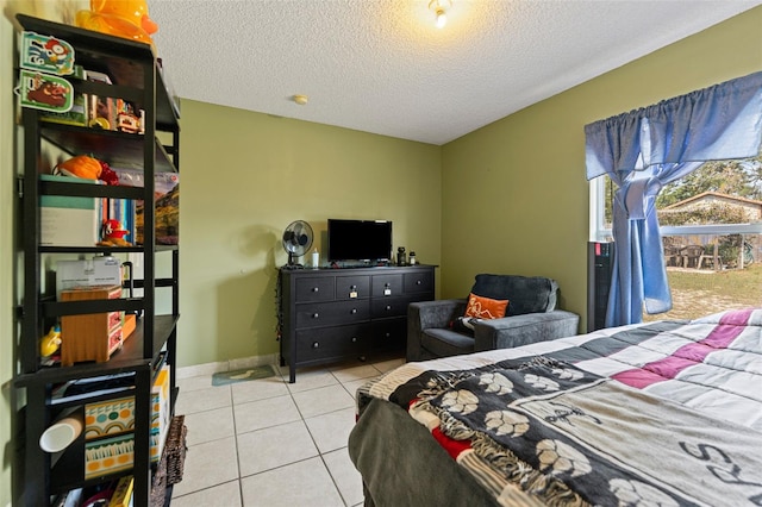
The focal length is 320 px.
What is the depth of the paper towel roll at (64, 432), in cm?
90.6
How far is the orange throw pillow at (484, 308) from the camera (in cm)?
272.7
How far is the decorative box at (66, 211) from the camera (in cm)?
98.3
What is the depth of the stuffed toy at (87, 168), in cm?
103.5
